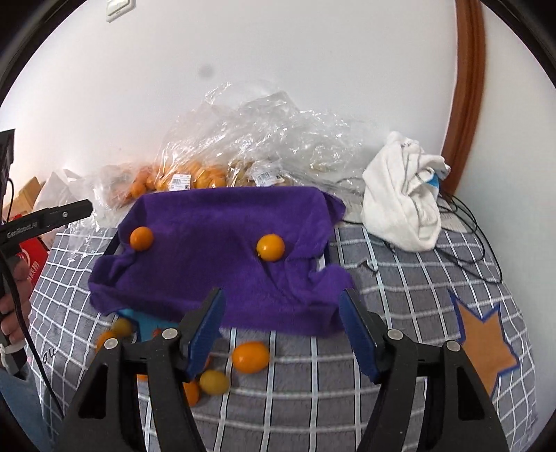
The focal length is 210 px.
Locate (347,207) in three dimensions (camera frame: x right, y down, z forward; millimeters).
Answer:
(112, -51, 353)

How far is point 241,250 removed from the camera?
285 mm

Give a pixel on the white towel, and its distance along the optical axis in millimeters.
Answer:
(399, 202), 255 millimeters

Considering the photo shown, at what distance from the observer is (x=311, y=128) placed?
1.171ft

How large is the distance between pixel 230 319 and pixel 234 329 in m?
0.019

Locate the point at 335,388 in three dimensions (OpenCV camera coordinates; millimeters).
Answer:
(50, 146, 163)

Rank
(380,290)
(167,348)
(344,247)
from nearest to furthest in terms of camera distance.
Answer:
(167,348) < (380,290) < (344,247)

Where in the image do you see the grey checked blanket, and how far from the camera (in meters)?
(416, 271), 0.254 meters

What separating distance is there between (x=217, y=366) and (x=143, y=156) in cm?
52.1

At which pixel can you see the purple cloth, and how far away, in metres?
(222,243), 0.296 metres

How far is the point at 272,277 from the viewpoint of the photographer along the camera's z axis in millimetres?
255

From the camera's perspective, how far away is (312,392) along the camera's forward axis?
162mm

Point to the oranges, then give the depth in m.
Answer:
(270, 247), 0.258 m

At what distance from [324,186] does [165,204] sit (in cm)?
29.4

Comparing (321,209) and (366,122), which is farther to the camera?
(366,122)

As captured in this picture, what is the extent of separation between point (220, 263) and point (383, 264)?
217 mm

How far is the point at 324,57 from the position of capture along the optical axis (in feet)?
1.009

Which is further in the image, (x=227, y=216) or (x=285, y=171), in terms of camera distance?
(x=285, y=171)

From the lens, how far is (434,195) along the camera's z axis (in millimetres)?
309

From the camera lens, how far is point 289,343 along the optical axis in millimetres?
202

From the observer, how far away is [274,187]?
1.098 feet
